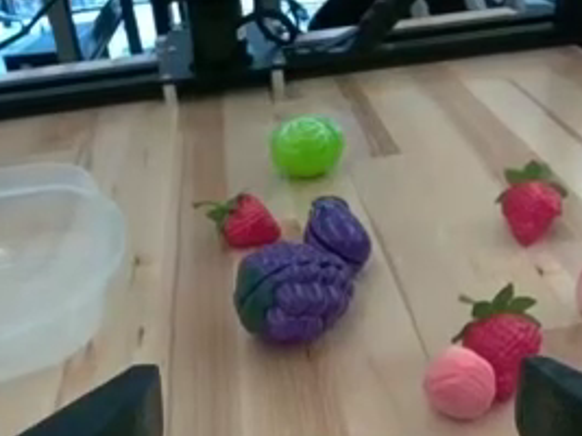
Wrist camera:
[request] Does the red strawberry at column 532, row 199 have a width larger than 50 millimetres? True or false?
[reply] False
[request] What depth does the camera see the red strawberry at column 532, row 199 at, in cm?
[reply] 40.6 centimetres
